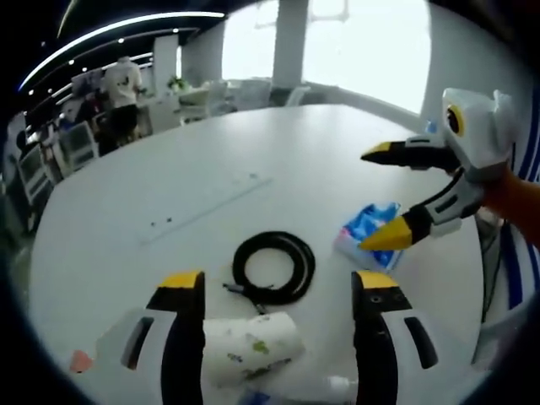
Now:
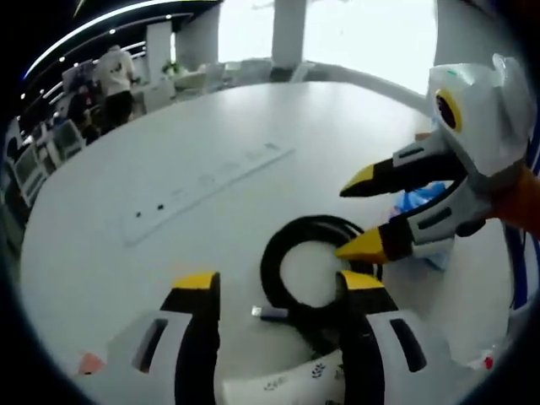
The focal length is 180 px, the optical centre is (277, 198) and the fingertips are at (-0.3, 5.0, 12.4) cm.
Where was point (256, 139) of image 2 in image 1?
[256, 161]
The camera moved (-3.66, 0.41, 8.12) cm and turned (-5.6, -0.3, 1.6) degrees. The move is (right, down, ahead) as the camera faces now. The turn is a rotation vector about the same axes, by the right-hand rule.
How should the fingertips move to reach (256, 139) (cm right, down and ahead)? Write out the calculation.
In image 1: (256, 161)
Lens distortion: small
Without the rotation = (256, 161) rotated by (5.6, 0.3, -1.6) degrees = (255, 143)
Shift in y = 143 - 139 = 4 px, too small to triangulate
Depth ≈ 32.0 cm
Right of the camera ≈ -3.9 cm
Down from the camera ≈ -10.9 cm
From the fingertips = (right, down, depth) - fingertips = (-3.9, -10.9, 32.0) - (-0.3, 5.0, 12.4) = (-3.6, -15.9, 19.6) cm
Between the fingers? no
